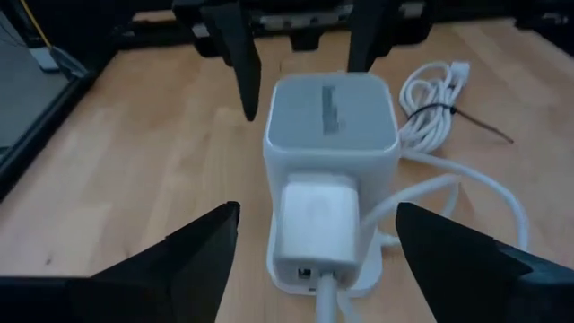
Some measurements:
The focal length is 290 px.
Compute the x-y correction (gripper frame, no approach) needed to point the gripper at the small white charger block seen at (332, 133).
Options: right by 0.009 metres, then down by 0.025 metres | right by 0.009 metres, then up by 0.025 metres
right by 0.009 metres, then up by 0.025 metres

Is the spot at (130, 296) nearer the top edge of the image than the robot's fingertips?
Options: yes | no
no

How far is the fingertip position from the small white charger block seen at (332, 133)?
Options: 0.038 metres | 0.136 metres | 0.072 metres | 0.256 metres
0.038 metres

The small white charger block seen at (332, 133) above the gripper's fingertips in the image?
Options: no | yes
yes

